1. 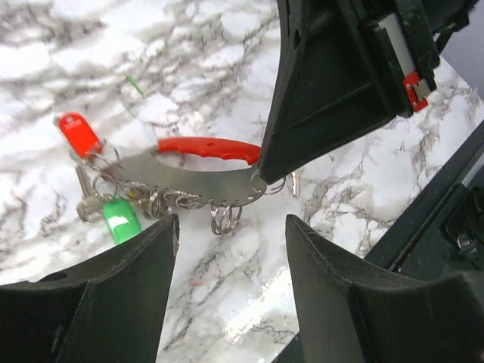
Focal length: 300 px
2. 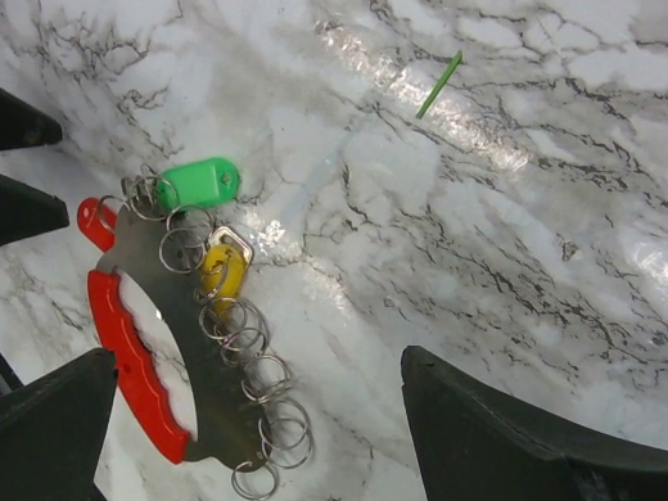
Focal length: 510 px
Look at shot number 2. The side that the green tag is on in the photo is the left.
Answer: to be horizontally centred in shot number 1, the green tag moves right.
